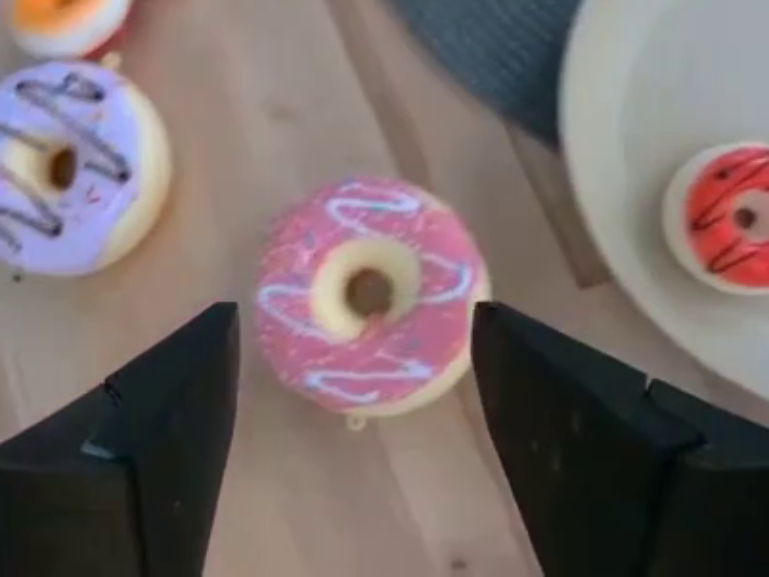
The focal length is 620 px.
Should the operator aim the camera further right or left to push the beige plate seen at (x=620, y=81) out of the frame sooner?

left

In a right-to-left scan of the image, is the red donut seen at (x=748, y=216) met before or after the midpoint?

before

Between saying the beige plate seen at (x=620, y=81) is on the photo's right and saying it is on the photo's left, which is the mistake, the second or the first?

the second

